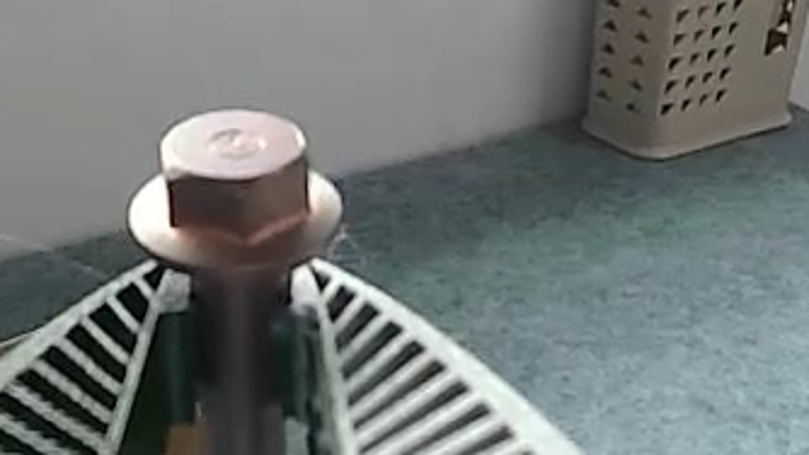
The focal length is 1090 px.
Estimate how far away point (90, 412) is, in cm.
9.6
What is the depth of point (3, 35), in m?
0.536
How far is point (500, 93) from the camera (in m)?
0.722
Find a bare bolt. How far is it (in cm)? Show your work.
Pixel: (236, 165)
Edge pixels: (165, 177), (306, 177)
Size in pixels = 306 - 165 = 141 px
True size: about 1.5 cm
Distance = focal length * true size / size in pixels = 1090 * 1.5 / 141 = 11.6 cm
